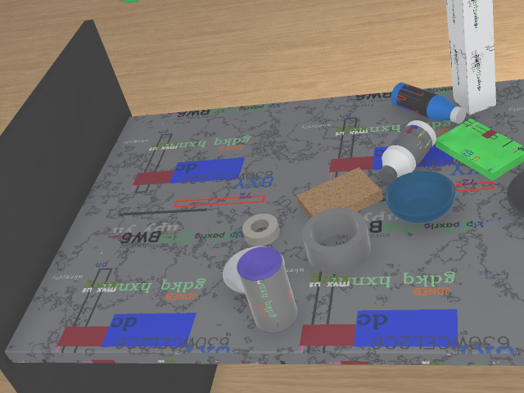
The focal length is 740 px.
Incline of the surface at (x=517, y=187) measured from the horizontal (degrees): 37
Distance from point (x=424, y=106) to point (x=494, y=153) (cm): 18
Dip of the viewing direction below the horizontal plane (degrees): 38
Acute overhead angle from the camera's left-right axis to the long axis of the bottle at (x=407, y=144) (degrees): 53
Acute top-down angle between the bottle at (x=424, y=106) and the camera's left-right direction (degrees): 49
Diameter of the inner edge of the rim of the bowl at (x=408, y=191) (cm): 11
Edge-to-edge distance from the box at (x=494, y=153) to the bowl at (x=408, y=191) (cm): 7
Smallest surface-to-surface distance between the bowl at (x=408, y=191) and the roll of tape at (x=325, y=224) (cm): 5
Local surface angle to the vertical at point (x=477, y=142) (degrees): 90
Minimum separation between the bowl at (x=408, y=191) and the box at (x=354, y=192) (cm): 2
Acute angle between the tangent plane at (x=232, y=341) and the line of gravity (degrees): 90
